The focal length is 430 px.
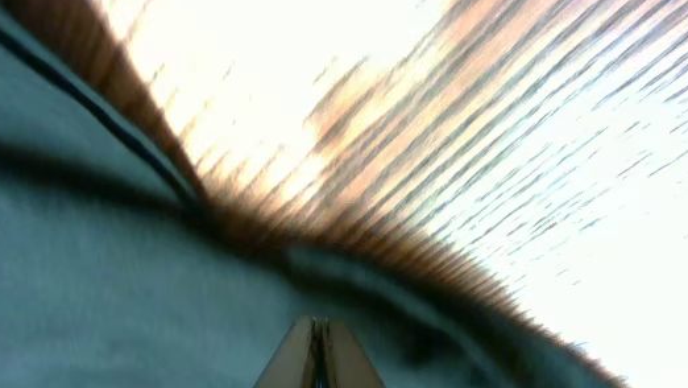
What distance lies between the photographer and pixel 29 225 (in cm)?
15.2

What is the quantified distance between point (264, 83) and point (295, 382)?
0.078 metres

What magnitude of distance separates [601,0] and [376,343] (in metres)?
0.119

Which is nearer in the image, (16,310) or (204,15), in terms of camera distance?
(204,15)

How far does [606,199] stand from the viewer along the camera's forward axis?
4.46 inches

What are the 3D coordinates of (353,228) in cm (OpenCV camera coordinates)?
(0.3, 1.1, 13.2)

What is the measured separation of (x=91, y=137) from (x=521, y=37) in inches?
5.02

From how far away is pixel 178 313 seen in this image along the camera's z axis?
16.0 cm

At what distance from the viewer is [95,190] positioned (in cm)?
14.2

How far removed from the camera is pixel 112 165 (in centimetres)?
13.7

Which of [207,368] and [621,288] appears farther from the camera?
[207,368]

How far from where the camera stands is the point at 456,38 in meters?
0.100

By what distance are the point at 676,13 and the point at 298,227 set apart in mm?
106

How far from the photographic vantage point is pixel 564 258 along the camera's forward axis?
4.88 inches

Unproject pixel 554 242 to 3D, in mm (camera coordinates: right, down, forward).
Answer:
(58, 13, 122)

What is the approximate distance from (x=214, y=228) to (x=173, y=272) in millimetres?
26

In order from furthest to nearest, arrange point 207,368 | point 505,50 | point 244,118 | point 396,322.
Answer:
point 207,368, point 396,322, point 244,118, point 505,50

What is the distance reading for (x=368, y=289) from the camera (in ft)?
0.464

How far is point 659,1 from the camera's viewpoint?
0.090 meters

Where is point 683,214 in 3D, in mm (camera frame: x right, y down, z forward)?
(85, 5, 111)

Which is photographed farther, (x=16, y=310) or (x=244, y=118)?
(x=16, y=310)

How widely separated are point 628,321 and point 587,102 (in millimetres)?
71

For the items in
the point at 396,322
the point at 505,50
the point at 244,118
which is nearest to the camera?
the point at 505,50
